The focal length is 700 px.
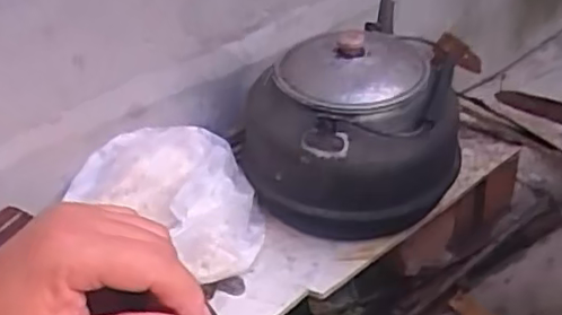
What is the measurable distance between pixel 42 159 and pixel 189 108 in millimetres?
206

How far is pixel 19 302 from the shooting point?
30.0 centimetres

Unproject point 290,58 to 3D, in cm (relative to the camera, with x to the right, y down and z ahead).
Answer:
(1.2, -12.1, 84.9)

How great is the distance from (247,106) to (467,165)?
0.31 metres

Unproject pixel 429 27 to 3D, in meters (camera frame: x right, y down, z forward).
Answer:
(0.259, -0.227, 1.227)

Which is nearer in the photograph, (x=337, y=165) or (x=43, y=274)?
(x=43, y=274)

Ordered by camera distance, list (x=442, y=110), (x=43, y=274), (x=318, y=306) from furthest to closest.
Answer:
1. (x=318, y=306)
2. (x=442, y=110)
3. (x=43, y=274)

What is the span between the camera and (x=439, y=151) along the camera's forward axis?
2.530 ft

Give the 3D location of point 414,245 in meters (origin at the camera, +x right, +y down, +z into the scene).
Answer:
(0.177, 0.117, 0.935)

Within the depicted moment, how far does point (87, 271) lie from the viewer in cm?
30.6

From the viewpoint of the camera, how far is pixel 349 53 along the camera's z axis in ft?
2.70

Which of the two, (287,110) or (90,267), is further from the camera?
(287,110)

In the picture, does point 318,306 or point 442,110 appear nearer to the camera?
point 442,110

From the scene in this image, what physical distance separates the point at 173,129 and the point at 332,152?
24.2cm

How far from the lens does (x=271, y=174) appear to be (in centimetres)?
86.9

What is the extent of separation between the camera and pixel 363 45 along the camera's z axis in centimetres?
84.0

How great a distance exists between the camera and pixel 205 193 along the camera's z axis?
0.83 metres

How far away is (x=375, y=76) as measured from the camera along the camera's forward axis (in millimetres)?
799

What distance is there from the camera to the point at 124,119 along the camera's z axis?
89.2 cm

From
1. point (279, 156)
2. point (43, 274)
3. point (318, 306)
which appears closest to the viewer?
point (43, 274)

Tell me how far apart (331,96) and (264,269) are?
21.6 cm

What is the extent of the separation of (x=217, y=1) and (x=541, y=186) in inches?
24.79

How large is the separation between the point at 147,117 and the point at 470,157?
446 millimetres
